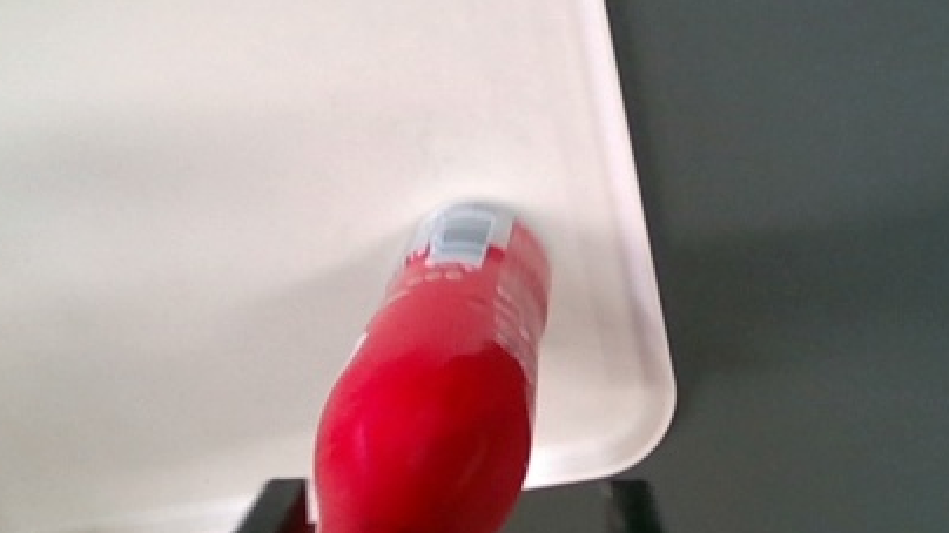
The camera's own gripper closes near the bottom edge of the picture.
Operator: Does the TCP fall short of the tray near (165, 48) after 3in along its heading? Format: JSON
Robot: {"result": true}
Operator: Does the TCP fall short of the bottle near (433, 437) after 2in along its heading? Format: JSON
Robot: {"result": false}
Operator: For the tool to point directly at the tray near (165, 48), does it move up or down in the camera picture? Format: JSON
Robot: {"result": "up"}
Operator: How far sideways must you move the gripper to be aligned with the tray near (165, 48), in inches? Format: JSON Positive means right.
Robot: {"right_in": -4.0}
